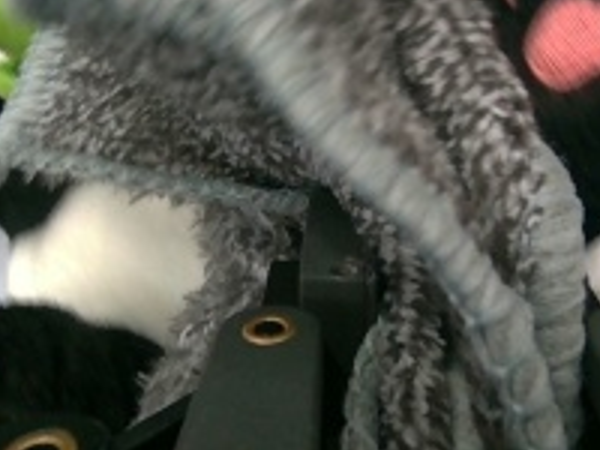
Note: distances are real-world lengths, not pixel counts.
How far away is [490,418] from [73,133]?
0.070m

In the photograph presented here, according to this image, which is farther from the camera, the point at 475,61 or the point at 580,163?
the point at 580,163

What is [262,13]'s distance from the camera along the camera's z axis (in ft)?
0.244

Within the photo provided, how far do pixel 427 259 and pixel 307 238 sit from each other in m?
0.019

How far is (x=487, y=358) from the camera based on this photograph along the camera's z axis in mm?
70

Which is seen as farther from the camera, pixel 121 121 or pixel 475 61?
pixel 121 121

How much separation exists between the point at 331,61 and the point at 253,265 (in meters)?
0.052

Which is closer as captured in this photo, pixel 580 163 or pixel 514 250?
pixel 514 250

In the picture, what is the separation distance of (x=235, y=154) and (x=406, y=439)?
0.050 m

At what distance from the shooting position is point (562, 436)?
67mm

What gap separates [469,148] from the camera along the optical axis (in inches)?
2.97

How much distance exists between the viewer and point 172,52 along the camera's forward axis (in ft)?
0.270

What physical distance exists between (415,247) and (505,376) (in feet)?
0.056

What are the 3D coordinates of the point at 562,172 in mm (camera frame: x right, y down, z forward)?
(31, -6, 74)

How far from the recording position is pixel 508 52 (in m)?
0.082

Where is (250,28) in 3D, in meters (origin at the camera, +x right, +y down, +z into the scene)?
(-0.006, -0.023, 0.075)

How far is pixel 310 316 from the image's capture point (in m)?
0.078

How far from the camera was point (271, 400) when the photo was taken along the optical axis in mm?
64

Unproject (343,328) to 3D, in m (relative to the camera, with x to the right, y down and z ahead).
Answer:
(0.006, 0.013, 0.082)

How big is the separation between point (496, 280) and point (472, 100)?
0.021 m

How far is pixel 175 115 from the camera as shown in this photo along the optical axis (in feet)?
0.318
